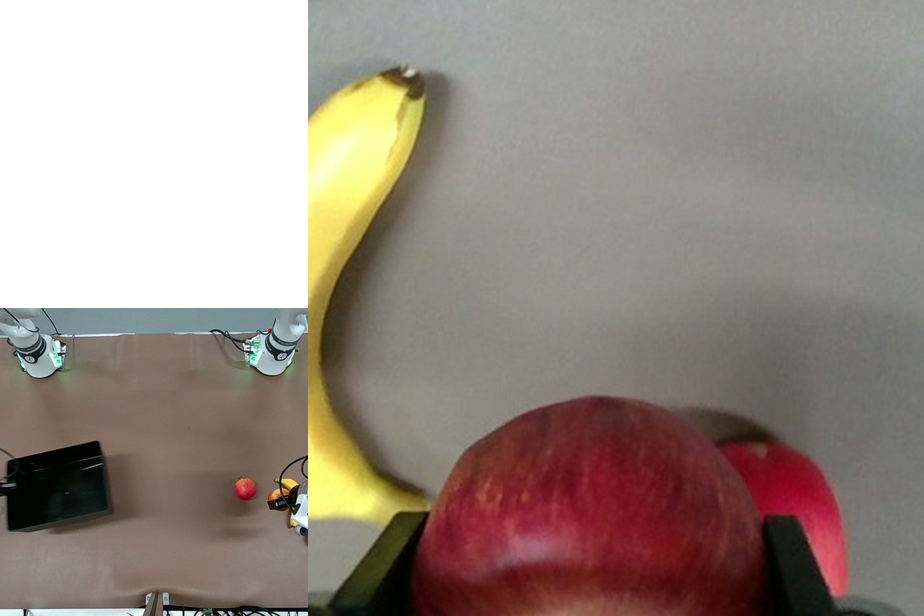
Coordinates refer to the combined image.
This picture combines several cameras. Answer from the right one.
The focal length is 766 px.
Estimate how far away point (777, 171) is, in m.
0.295
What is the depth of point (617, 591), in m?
0.121
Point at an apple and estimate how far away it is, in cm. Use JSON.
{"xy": [592, 570], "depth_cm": 12.1}
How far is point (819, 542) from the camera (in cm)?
26.8
